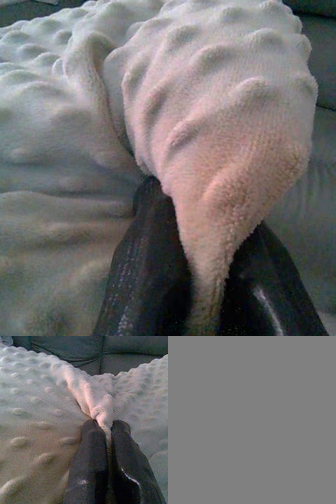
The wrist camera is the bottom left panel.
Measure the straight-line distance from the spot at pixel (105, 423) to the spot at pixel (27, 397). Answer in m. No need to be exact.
It's about 0.06 metres.
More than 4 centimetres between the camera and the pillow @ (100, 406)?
Yes
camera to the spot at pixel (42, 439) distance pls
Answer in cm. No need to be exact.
Looks like 8 centimetres.
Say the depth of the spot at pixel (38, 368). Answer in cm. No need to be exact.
Its depth is about 14 centimetres.
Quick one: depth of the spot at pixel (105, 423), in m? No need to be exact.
Close to 0.09 metres.
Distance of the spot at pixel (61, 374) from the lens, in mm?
That's 138 millimetres.
